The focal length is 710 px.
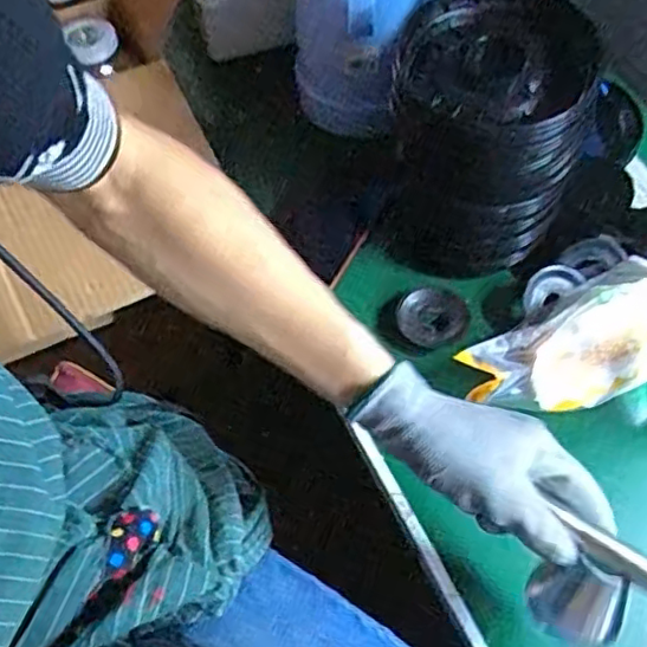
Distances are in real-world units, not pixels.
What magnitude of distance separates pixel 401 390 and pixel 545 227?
0.295 metres

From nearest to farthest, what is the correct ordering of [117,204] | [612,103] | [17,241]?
[117,204], [17,241], [612,103]

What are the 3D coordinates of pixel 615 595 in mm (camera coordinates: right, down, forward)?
(172, 160, 404)

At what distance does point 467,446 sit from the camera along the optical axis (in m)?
0.406

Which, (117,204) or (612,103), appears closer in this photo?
(117,204)

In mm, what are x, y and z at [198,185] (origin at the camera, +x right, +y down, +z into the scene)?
(-69, -74, 401)

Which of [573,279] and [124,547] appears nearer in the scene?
[124,547]

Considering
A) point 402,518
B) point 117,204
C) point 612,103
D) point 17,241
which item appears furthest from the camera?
point 612,103

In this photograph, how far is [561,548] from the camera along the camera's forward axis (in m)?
0.402

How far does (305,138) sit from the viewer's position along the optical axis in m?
0.749

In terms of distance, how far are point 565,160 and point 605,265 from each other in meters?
0.115

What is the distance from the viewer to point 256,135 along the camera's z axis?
78.7cm

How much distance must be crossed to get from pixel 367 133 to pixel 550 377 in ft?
0.974

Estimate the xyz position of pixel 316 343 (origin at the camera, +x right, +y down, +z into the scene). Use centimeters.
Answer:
(-0.4, 1.3, 41.5)

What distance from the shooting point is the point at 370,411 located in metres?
0.417

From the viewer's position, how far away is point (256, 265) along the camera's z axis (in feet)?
1.348

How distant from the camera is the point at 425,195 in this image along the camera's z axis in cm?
64.9

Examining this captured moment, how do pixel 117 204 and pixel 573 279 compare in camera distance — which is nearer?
pixel 117 204

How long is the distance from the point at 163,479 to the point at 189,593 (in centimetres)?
8.8

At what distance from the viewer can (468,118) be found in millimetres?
600

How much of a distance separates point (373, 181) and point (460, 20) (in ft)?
0.536

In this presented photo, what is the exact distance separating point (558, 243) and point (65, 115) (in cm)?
45.3

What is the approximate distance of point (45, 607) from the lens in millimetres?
373
